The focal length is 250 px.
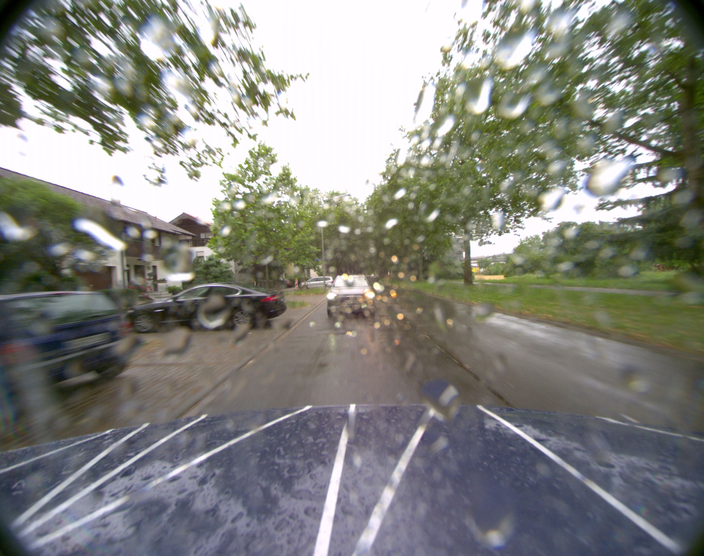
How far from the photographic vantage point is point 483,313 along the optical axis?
1067 cm

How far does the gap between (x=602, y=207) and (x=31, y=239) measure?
22.8 metres

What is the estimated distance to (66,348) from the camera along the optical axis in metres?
3.12

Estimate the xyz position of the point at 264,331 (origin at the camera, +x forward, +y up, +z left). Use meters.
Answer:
(7.73, -1.58, 2.77)

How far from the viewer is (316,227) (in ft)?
119

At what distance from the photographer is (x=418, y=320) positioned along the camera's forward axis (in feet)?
29.5

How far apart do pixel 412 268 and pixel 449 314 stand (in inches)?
2515

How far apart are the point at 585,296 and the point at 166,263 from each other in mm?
28447

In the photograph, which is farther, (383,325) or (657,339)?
(383,325)

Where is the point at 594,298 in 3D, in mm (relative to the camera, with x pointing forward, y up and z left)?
(10471, -741, -10231)

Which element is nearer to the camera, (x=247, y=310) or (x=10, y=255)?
(x=247, y=310)

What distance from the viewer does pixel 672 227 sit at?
53.7 feet

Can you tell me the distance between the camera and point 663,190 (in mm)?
19362

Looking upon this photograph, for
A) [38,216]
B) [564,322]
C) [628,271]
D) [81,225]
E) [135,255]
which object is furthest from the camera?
[628,271]

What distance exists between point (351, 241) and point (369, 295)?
28.3 metres

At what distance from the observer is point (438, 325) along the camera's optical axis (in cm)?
802

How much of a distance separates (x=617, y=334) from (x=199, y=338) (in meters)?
10.5

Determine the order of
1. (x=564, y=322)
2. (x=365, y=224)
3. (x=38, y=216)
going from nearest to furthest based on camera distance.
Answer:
(x=564, y=322)
(x=38, y=216)
(x=365, y=224)

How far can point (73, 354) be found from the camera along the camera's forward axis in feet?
10.3

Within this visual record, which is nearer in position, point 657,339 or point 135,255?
point 657,339

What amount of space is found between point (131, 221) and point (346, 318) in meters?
17.0

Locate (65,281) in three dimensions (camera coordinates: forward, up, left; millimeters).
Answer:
(11562, -46, 13441)

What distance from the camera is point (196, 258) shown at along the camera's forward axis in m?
30.1
